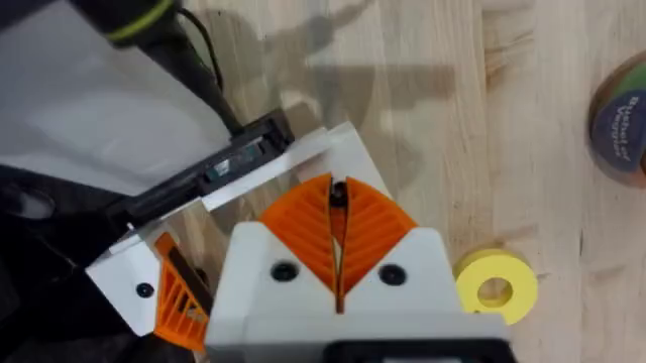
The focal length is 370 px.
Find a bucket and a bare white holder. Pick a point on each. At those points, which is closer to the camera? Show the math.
Bucket: pixel (621, 120), depth: about 31.0 cm
Bare white holder: pixel (268, 172), depth: about 18.2 cm
Depths: 18.2 < 31.0
Closer: bare white holder
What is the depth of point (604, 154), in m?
0.349
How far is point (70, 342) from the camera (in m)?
1.451
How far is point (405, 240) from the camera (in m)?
0.150
